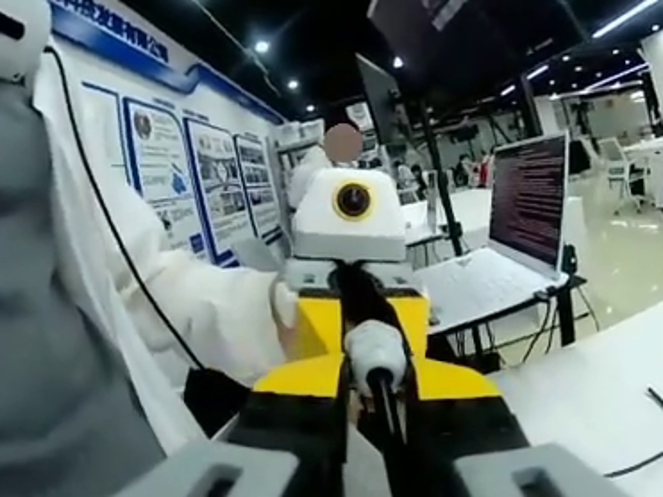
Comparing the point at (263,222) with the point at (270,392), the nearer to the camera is the point at (270,392).
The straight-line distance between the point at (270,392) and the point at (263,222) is 372 centimetres.
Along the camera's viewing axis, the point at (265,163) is 411 centimetres out.
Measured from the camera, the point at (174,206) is 227 centimetres away.
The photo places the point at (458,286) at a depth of 70 centimetres.
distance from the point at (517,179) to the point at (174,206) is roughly 210 centimetres
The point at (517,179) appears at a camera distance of 70 centimetres.
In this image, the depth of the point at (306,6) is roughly 293 centimetres.
